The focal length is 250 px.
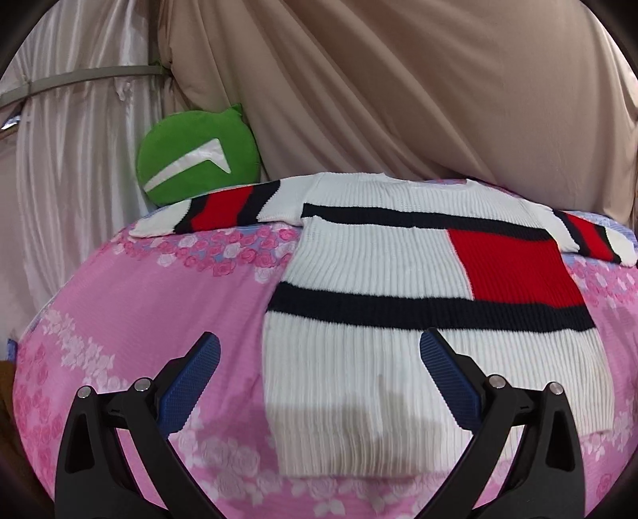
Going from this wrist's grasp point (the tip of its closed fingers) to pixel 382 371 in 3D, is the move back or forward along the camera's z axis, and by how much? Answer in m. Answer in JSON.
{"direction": "forward", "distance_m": 0.054}

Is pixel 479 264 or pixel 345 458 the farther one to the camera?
pixel 479 264

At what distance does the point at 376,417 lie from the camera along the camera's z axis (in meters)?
0.154

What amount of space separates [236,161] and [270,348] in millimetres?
589

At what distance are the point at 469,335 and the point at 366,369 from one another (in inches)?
4.27

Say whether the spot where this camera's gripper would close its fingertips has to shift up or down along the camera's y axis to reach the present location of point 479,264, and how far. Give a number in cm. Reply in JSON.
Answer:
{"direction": "up", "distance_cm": 3.1}

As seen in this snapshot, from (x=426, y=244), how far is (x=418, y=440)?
10.00 inches

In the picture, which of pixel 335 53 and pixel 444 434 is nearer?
pixel 444 434

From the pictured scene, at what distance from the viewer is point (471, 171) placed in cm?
48.9

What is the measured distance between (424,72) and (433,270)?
16.42 inches

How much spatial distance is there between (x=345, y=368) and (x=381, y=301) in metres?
0.085

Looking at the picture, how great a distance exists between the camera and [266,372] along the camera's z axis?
18.9cm

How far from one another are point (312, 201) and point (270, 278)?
190 mm

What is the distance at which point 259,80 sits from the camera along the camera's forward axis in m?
0.471

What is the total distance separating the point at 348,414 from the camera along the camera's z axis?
6.21 inches

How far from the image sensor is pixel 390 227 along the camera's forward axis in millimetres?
357

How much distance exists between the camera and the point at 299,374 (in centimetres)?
18.8

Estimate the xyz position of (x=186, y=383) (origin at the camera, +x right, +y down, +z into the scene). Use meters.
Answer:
(-0.047, 0.044, 0.072)

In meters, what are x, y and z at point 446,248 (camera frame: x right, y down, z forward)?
(0.181, -0.019, 0.310)

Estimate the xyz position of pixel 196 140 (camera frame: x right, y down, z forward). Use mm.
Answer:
(-337, -339, 571)

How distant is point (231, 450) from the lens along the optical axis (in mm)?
134

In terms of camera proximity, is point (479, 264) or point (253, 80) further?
point (253, 80)

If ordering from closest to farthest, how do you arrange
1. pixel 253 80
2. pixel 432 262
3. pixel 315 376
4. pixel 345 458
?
pixel 345 458 < pixel 315 376 < pixel 432 262 < pixel 253 80

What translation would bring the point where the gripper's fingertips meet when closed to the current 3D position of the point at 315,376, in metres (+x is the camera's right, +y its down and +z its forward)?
(-0.001, 0.059, 0.056)

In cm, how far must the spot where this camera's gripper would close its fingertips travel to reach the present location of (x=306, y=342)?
9.1

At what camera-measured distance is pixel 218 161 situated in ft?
1.994

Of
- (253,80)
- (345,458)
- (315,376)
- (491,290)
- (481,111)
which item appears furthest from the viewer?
(253,80)
